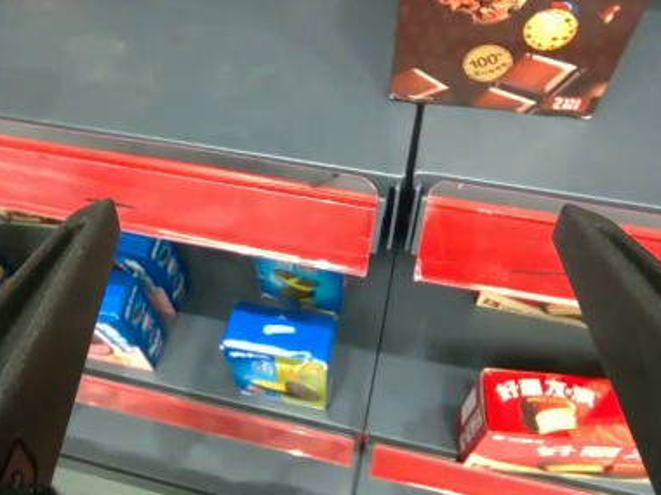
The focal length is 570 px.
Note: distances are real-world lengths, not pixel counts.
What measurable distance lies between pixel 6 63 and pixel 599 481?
23.91 inches

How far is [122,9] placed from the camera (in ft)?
1.034

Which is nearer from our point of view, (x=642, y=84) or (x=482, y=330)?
(x=642, y=84)

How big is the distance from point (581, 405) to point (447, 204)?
349 millimetres

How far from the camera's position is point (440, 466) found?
1.946ft

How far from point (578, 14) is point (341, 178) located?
0.365 feet

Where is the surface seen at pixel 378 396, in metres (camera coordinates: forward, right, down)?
(0.622, 0.051, 0.162)

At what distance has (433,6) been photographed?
8.81 inches

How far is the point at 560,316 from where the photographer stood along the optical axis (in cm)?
65.5

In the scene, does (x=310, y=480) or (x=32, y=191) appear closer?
(x=32, y=191)

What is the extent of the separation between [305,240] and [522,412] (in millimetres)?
332

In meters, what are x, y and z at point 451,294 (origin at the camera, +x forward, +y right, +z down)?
(0.681, 0.141, 0.055)

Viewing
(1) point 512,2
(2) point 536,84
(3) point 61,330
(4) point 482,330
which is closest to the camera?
(3) point 61,330

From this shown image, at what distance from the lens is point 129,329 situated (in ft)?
1.815

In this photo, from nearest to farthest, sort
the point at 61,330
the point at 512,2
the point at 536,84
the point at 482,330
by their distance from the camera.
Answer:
the point at 61,330 → the point at 512,2 → the point at 536,84 → the point at 482,330

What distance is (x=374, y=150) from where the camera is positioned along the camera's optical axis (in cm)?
25.7

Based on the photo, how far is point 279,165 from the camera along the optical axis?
10.03 inches

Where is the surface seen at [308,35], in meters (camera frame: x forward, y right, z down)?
(0.299, -0.012, -0.113)

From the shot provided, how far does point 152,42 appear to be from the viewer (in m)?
0.300

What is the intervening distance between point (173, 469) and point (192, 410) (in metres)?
0.373

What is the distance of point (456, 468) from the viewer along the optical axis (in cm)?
59.0

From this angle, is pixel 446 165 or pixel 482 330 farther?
pixel 482 330

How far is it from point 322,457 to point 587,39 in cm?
52.0
